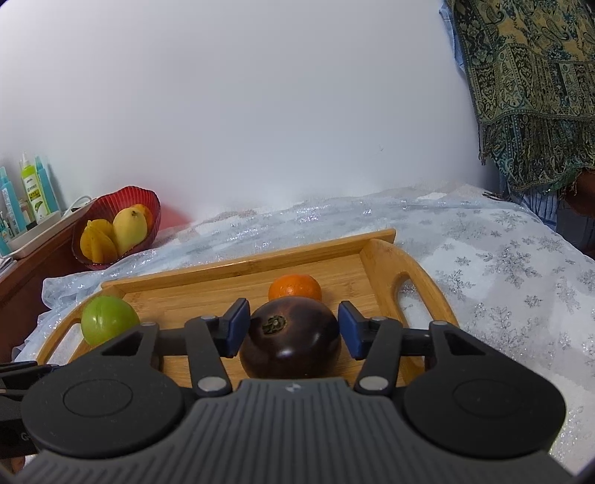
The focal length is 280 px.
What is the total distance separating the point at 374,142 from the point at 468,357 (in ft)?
1.792

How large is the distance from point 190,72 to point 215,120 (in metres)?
0.127

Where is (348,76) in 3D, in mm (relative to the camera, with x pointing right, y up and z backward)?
(107, 323, -481)

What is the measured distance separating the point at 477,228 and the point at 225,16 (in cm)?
60.1

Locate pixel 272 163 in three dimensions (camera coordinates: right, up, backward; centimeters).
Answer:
(-4.9, 15.9, -57.4)

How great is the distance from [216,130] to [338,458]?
601 millimetres

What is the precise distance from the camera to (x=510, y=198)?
15.47 inches

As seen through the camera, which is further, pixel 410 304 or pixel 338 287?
pixel 338 287

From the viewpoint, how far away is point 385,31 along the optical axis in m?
0.426

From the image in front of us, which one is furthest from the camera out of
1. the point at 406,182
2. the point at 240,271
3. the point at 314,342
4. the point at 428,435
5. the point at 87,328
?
the point at 406,182

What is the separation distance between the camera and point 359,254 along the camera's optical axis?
0.943 feet

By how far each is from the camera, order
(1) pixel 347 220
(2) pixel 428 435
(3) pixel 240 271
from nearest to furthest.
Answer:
(2) pixel 428 435 → (3) pixel 240 271 → (1) pixel 347 220

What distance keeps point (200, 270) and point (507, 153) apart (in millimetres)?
525

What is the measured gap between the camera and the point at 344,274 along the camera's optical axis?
0.262 metres

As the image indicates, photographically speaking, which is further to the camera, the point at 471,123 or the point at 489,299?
the point at 471,123

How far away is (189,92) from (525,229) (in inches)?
25.88

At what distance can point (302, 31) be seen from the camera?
441mm

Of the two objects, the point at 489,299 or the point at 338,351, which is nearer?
the point at 338,351

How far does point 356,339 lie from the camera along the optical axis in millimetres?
98

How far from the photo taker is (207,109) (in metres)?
0.524

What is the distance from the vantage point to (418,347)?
3.35 inches

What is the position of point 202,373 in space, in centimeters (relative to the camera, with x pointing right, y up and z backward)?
(-2.4, -3.4, -6.2)

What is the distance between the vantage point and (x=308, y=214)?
0.458 m
